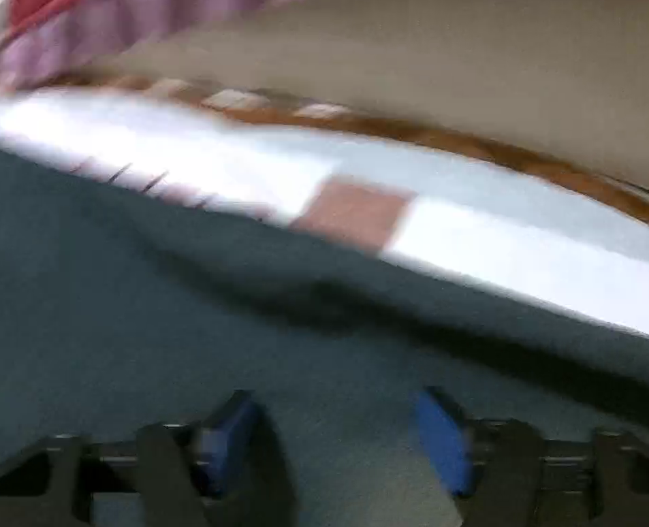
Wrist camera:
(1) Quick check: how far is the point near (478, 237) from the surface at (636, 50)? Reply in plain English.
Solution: In the real scene, the point near (478, 237) and the surface at (636, 50) are separated by 10.7 cm, point to point.
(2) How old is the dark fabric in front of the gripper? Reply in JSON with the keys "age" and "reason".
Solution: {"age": null, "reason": "The photo can't show how old the fabric is."}
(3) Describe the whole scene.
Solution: A dark blue-grey fabric with a shadowed fold fills much of the view, with two black gripper fingers with blue tips at the bottom edge. Behind it is a band of white material with a brownish patch, then a brown edge and a plain beige surface. A bit of pinkish-purple and red material shows in the top left corner, and the picture is rather blurry.
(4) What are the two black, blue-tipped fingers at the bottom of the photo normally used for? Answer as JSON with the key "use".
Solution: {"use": "gripping and picking up objects"}
